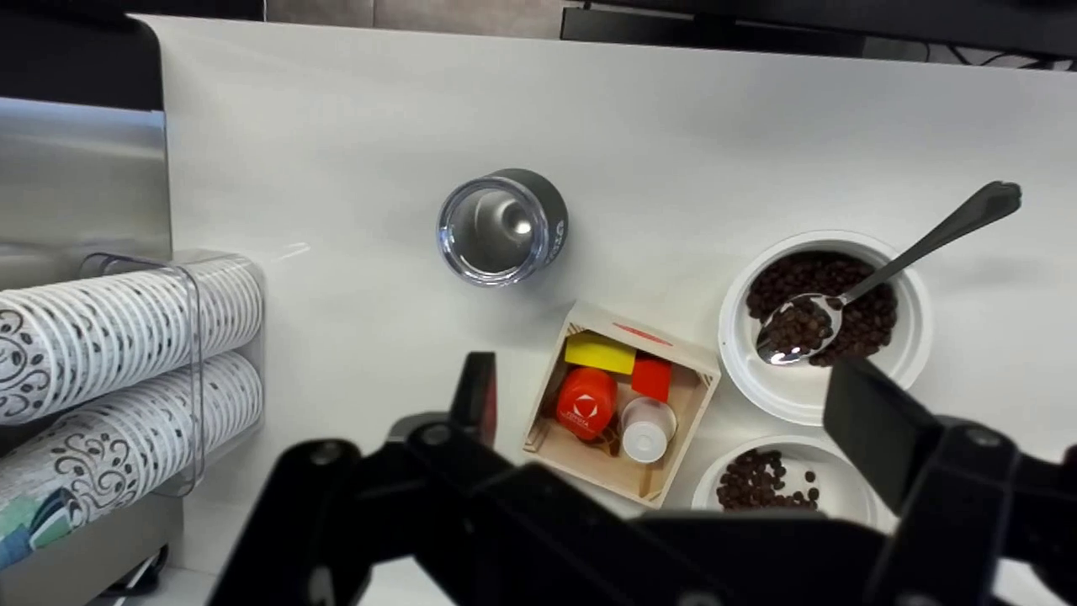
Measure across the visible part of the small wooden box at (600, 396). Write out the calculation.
True size ≈ 13.7 cm
Edges: (545, 374), (693, 434)
Apparent size = √((693 − 545)² + (434 − 374)²) = 160 px
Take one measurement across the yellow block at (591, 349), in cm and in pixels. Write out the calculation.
True size ≈ 6.0 cm
Edges: (566, 344), (634, 359)
Apparent size = √((634 − 566)² + (359 − 344)²) = 70 px
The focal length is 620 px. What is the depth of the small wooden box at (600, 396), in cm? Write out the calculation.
Distance from the camera = focal length × true size ÷ apparent size = 620 × 13.7 ÷ 160 = 53.1 cm
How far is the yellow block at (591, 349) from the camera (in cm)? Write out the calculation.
Distance from the camera = focal length × true size ÷ apparent size = 620 × 6.0 ÷ 70 = 53.1 cm
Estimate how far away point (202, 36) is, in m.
0.590
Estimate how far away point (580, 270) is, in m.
0.558
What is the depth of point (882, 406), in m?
0.134
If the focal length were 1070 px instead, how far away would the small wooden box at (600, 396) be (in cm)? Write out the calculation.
Distance from the camera = focal length × true size ÷ apparent size = 1070 × 13.7 ÷ 160 = 91.6 cm
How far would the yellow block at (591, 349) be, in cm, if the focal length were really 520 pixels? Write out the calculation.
Distance from the camera = focal length × true size ÷ apparent size = 520 × 6.0 ÷ 70 = 44.6 cm
